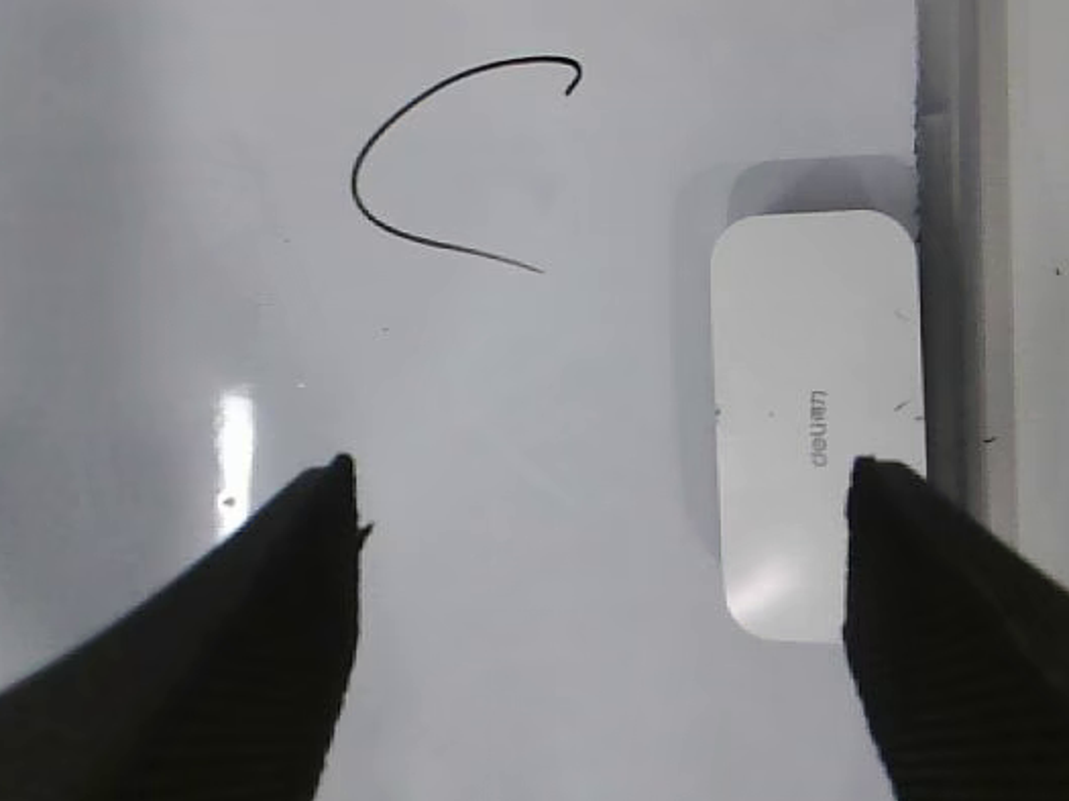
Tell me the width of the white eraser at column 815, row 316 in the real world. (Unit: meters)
0.058 meters.
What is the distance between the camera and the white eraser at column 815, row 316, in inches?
11.6 inches.
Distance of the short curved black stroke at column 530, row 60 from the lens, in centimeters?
33.8 centimeters.
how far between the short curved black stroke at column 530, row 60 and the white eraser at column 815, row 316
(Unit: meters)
0.131 meters.
